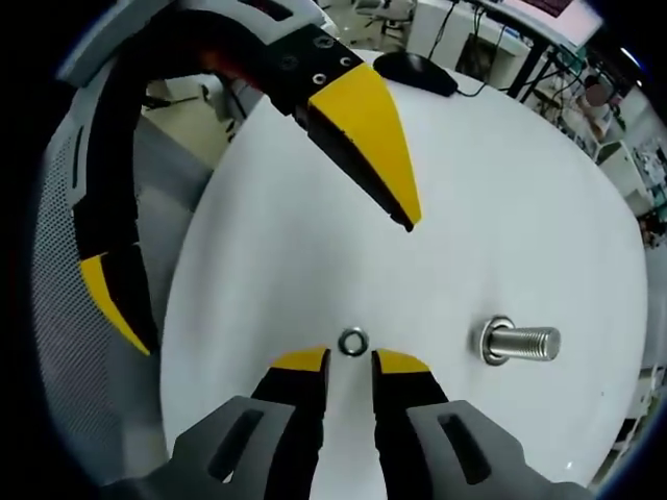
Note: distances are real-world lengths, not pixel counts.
point-to-point distance the point at [334, 214]–the point at [211, 132]: 116 cm
the point at [433, 270] depth (from camera): 14 cm
the point at [448, 374] distance from viewpoint: 12 cm
closer to viewer the point at [353, 253] vs the point at [292, 153]: the point at [353, 253]
direct distance the point at [292, 153]–the point at [433, 270]: 14 cm
